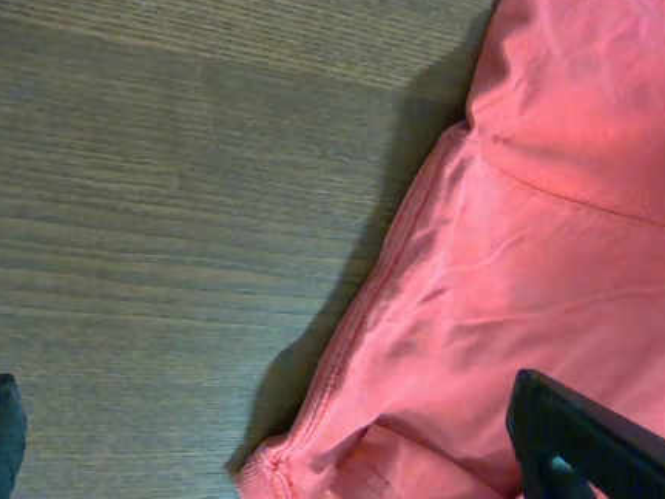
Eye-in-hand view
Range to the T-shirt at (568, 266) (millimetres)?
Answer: 245
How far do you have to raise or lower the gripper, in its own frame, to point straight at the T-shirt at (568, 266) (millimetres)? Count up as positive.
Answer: -56
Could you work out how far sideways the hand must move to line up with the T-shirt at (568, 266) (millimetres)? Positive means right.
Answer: +148
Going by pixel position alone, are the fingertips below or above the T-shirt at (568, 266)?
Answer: below
